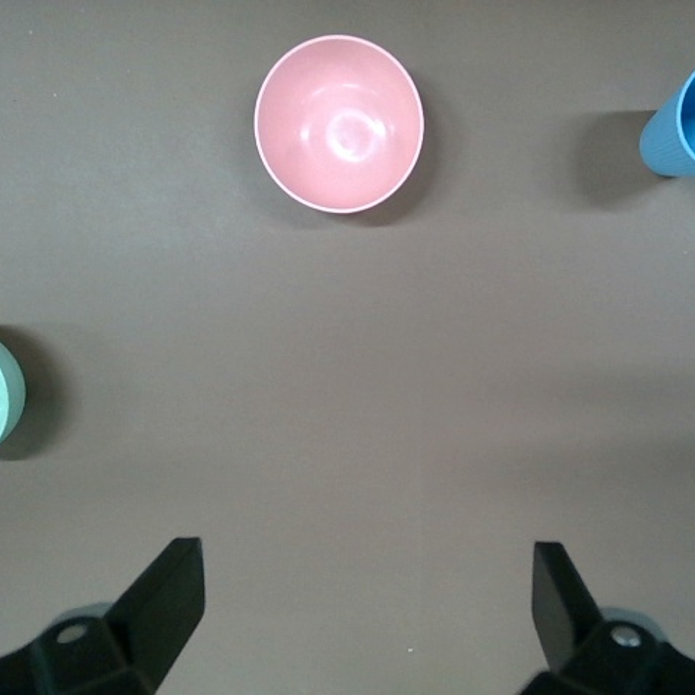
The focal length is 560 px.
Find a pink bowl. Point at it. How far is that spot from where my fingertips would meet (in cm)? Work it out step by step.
Where the fingertips would meet: at (373, 553), depth ≈ 16.4 cm
Pink bowl: at (338, 104), depth ≈ 47.5 cm
Ahead = object depth - fingertip depth = 47.5 - 16.4 = 31.1 cm
Right of the fingertips ≈ -5.1 cm
Down from the fingertips ≈ -26.8 cm
Total distance = √(ahead² + right² + down²) = √(31.1² + (-5.1)² + (-26.8)²) = 41.4 cm
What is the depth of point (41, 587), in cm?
57.4
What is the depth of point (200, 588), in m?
0.148
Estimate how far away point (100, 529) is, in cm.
56.2
